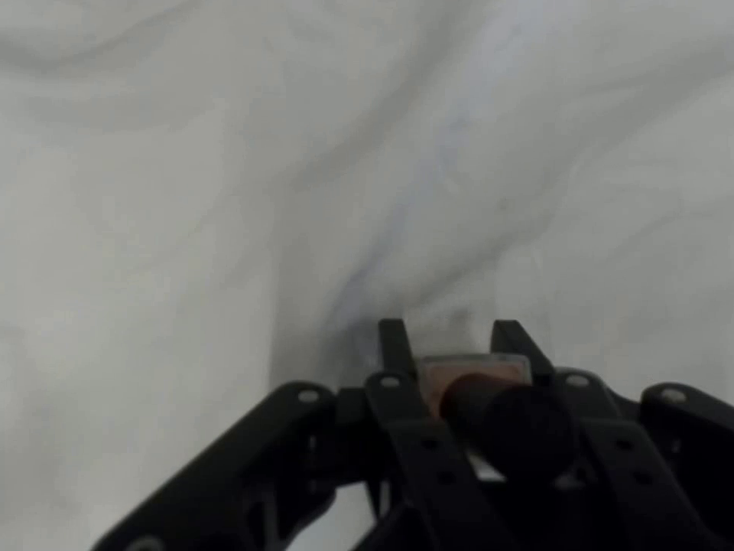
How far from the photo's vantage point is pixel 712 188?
0.599ft

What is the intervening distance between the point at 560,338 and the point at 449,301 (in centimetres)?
3.8

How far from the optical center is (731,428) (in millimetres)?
110

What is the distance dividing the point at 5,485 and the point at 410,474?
152mm

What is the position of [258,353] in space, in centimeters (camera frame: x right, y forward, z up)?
(-3.5, 17.6, -2.5)

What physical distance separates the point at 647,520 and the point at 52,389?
16.6 centimetres

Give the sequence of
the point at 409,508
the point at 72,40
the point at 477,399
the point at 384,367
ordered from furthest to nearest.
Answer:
1. the point at 72,40
2. the point at 384,367
3. the point at 477,399
4. the point at 409,508

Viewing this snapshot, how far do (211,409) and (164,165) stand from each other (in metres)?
0.08

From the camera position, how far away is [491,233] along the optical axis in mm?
178

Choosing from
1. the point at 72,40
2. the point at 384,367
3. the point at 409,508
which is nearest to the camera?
the point at 409,508

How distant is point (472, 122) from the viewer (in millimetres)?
175

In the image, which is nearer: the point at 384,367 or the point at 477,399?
the point at 477,399

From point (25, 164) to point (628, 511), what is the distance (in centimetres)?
17.7

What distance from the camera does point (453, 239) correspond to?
178 mm

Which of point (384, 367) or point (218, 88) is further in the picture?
point (218, 88)

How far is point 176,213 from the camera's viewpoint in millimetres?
170

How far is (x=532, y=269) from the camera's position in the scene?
0.18 meters

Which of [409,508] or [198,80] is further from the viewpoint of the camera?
[198,80]

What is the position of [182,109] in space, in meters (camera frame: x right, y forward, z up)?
(-0.056, 0.168, 0.050)

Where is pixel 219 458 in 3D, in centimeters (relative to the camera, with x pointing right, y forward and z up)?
(-2.6, 9.9, -3.2)

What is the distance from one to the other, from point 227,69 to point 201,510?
0.13 m

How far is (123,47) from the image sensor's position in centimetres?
16.5

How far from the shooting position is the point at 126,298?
6.76 inches
